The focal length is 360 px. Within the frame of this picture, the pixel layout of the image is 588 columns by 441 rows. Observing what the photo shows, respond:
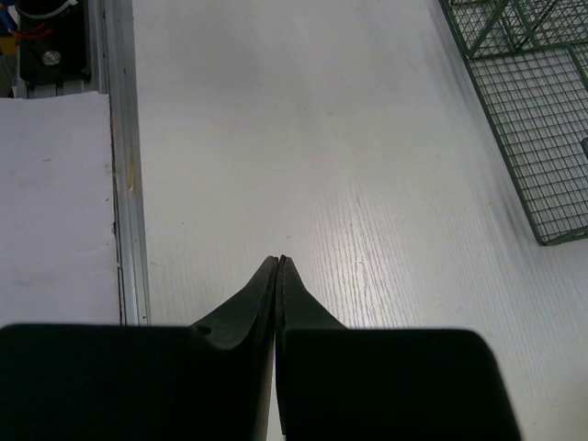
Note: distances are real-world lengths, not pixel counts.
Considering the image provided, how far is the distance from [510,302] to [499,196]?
10.6 centimetres

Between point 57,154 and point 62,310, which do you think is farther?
point 57,154

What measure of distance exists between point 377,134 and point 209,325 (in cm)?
33.9

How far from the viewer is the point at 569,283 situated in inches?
13.31

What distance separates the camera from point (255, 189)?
35.6cm

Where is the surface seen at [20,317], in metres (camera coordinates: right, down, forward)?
(-0.238, 0.079, 0.309)

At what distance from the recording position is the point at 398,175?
1.200ft

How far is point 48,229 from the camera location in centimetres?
33.3

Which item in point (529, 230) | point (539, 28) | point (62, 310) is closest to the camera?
point (62, 310)

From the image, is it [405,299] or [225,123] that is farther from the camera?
[225,123]

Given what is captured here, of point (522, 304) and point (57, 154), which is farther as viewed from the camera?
point (57, 154)

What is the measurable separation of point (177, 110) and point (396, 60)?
251 mm

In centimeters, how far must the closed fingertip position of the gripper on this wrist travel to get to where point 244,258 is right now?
19.1

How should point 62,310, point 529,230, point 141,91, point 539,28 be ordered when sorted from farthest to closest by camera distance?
point 539,28 → point 141,91 → point 529,230 → point 62,310

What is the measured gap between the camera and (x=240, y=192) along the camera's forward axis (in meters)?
0.35

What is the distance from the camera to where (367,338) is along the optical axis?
3.3 centimetres

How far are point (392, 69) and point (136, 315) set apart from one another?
14.54 inches

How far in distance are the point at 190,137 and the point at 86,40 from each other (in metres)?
0.17

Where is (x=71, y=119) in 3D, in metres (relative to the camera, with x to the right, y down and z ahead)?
(-0.232, -0.110, 0.370)

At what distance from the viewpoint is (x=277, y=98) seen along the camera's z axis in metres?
0.39

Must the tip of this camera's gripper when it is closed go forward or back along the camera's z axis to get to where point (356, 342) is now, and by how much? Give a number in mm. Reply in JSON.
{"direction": "back", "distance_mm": 116}

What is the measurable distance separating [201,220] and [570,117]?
41.2 cm

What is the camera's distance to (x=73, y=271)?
0.32m

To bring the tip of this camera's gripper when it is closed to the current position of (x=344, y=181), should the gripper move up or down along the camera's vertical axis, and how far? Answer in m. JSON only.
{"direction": "up", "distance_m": 0.061}

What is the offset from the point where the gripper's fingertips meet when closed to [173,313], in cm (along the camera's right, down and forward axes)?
(-10.1, 6.1, 16.9)

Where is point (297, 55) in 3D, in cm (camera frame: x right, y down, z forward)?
(0.3, -19.3, 40.5)

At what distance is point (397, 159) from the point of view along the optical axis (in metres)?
0.37
